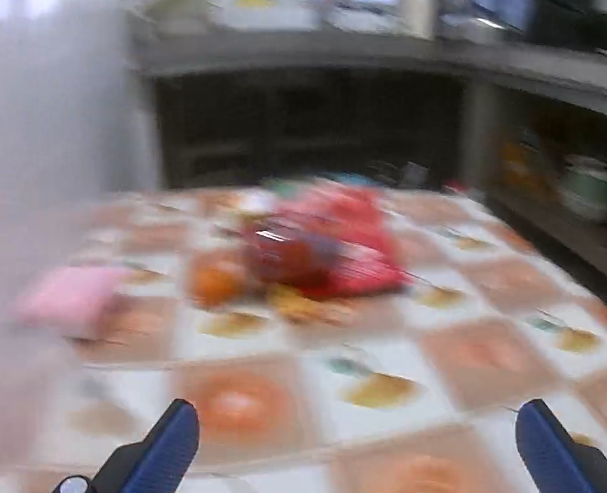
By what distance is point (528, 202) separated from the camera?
37.45 inches

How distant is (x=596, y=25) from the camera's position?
69.8 cm

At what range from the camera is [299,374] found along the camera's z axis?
283mm

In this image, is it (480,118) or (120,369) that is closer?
(120,369)

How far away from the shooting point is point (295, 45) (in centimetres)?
104.4

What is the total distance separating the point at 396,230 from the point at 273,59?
78.5cm

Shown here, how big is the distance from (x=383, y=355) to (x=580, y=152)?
1.14 m

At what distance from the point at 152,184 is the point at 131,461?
1185 millimetres

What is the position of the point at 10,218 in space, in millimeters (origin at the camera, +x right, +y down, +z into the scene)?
(-305, -40, 335)

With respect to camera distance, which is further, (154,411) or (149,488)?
(154,411)

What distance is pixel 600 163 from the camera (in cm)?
79.5

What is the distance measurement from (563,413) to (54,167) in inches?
24.54

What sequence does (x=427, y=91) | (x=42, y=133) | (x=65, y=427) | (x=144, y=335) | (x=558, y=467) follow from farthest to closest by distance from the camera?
(x=427, y=91) → (x=42, y=133) → (x=144, y=335) → (x=65, y=427) → (x=558, y=467)

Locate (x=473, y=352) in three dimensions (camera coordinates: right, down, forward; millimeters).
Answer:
(136, 84, 296)

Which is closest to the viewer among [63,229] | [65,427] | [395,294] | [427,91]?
[65,427]

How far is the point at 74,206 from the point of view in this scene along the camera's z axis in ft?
1.78

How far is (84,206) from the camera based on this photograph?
59.2 cm

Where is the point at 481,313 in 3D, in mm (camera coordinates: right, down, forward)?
(165, 60, 343)

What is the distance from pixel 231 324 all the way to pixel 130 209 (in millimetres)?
367

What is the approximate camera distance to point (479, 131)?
1072 millimetres

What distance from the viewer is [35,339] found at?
0.30 metres

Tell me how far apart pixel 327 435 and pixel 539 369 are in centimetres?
18.0

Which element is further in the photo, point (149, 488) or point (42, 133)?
point (42, 133)
